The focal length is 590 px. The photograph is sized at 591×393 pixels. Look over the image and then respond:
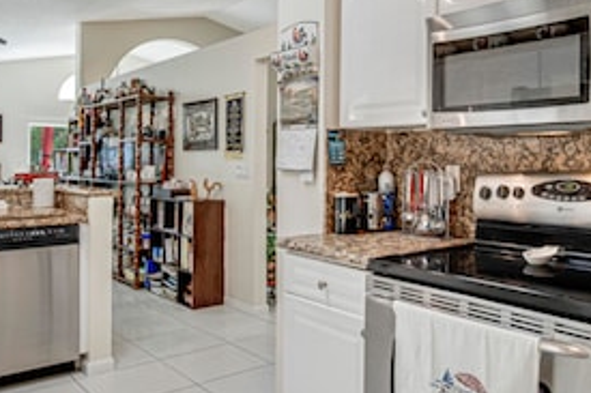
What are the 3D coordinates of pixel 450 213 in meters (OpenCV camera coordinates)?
(0.66, 0.07, 2.45)

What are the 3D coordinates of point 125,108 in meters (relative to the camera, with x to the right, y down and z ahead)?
(-1.93, -1.03, 6.87)

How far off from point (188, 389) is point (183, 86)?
3437mm

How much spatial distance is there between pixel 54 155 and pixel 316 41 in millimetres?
9073

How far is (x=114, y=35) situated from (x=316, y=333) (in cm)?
624

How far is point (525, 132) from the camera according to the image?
2.04 m

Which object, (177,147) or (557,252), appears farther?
(177,147)

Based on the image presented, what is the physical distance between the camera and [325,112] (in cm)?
259

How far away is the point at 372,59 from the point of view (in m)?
2.37

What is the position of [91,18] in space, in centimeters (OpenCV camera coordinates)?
(-241, -214, 708)

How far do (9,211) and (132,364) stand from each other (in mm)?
1208

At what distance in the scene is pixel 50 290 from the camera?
3412 millimetres

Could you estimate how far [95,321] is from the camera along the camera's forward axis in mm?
3581

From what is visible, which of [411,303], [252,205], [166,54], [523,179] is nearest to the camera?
[411,303]

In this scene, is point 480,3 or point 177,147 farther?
point 177,147

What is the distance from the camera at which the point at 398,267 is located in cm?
183

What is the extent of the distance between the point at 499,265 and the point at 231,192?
11.9ft

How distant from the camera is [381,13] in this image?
7.65 feet

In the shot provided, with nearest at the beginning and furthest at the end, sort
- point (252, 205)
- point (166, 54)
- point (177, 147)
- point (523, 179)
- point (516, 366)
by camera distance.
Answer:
point (516, 366)
point (523, 179)
point (252, 205)
point (177, 147)
point (166, 54)

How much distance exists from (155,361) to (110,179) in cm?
383

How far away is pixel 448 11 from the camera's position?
2.07 meters

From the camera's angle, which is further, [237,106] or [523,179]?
[237,106]

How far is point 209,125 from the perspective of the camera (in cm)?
551
